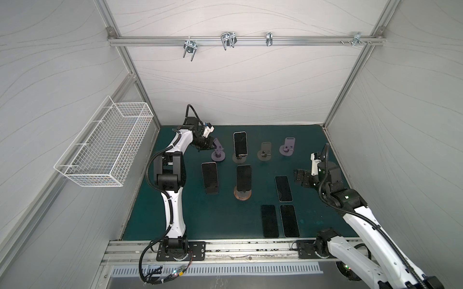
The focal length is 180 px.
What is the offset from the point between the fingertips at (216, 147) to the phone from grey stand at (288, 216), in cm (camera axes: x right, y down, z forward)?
36.1, 32.0, -16.4
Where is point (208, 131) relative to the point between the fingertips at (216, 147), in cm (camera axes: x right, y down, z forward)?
-4.2, -9.3, -4.9
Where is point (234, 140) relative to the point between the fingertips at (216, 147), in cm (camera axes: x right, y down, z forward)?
10.3, -4.4, -2.2
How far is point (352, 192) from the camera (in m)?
0.541
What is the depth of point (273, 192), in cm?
92.7
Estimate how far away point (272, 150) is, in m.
1.040
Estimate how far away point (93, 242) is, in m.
0.689
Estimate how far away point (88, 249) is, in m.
0.664
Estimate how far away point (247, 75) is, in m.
0.979
